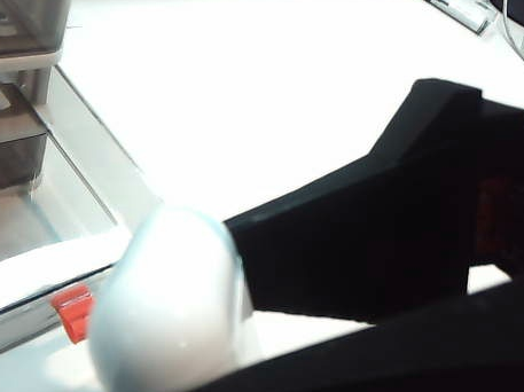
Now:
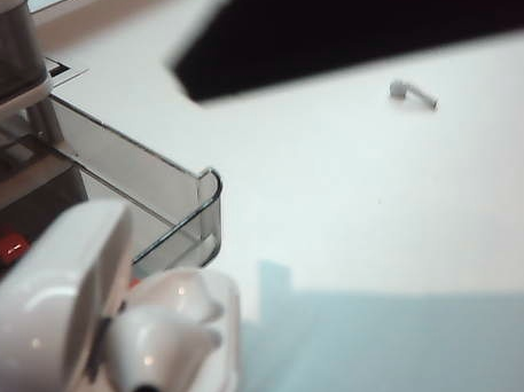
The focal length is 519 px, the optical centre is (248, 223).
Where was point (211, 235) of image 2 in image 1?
hidden
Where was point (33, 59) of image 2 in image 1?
[55, 27]
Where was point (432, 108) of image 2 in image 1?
hidden
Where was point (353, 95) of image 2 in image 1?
[312, 162]
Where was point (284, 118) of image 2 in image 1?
[247, 158]
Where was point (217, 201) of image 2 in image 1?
hidden
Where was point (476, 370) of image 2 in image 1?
out of view
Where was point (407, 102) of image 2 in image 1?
hidden
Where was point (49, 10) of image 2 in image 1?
out of view
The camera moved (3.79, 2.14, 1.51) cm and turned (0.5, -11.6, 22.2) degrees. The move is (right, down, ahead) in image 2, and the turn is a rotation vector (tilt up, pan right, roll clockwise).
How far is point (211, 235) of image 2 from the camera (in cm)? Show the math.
Same point in image 1: hidden, so can't triangulate
Depth by eye ≈ 25.0 cm
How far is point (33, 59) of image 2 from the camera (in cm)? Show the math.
Same point in image 1: (55, 27)
Lens distortion: small
Corrected for the turn = (55, 27) rotated by (-0.5, 11.6, -22.2) degrees = (112, 107)
Parallax in x = 112 - 33 = 79 px
Pixels from centre = 112 - 248 = -136 px
Depth = (focal length × move right - pixels from centre × move ahead) / parallax = (519 × 3.79 - (-136) × 1.51) / 79 = (1967.01 - (-205.36)) / 79 = 2172.37 / 79 = 27.5 cm
